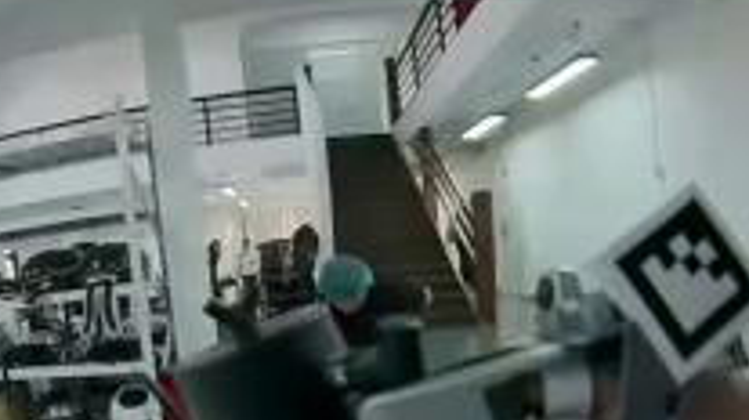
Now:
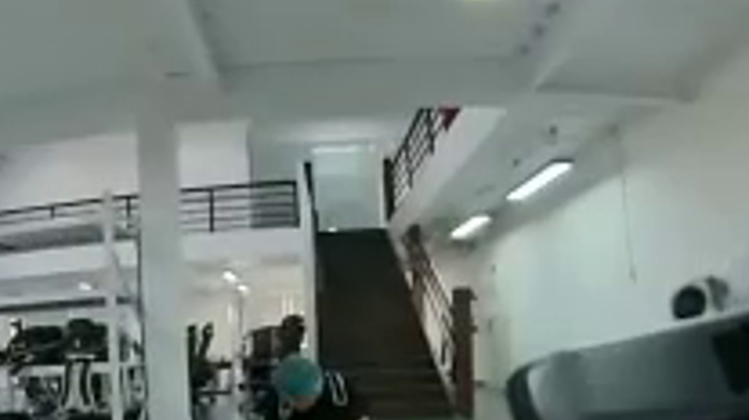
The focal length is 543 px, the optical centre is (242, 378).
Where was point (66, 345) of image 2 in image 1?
[84, 268]
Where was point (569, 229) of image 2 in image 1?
[592, 129]
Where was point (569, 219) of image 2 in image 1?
[592, 117]
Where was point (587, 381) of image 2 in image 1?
moved
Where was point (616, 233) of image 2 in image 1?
[643, 132]
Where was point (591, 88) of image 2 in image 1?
out of view
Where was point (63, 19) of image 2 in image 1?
out of view
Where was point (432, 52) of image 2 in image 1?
out of view
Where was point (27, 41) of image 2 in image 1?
out of view
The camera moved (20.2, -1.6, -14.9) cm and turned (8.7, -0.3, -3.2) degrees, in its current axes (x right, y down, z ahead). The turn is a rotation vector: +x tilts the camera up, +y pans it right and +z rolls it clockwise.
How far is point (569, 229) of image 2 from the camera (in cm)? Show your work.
Same point in image 1: (592, 129)
Lens distortion: too large to triangulate
Depth by eye ≈ 473.5 cm
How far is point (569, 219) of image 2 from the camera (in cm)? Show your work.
Same point in image 1: (592, 117)
Lens distortion: too large to triangulate
Depth by eye ≈ 472.8 cm
